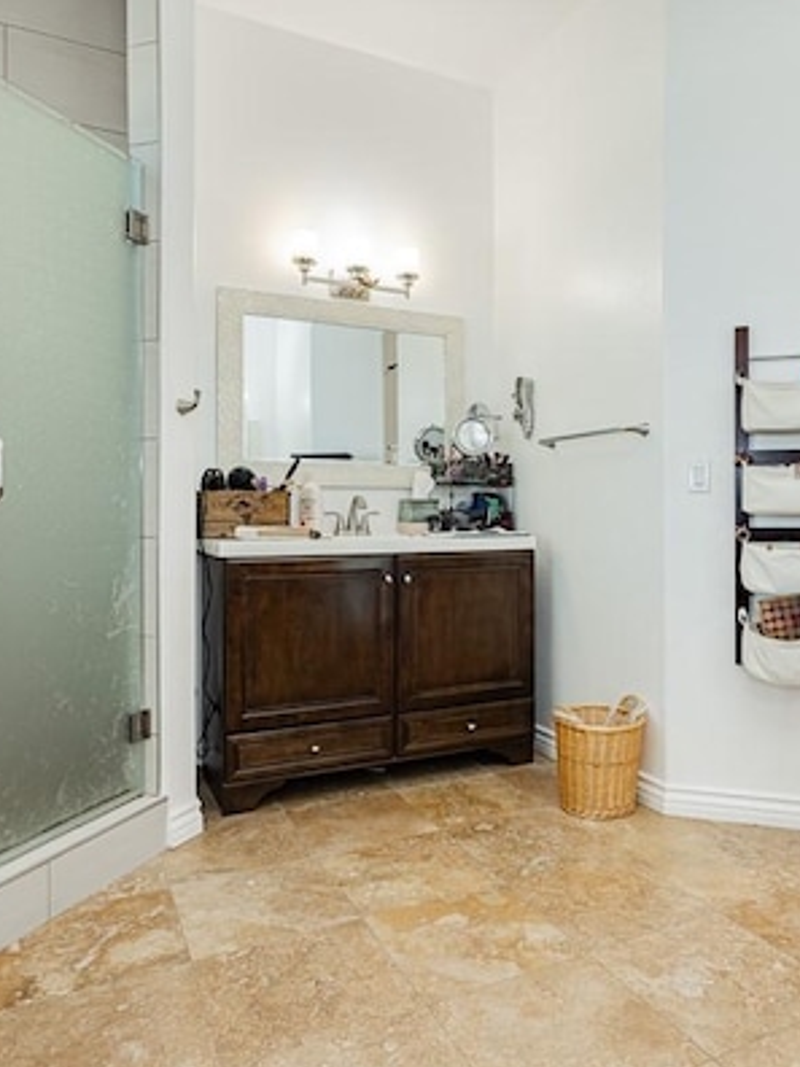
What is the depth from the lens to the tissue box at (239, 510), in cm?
279.5
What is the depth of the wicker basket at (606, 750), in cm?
260.5
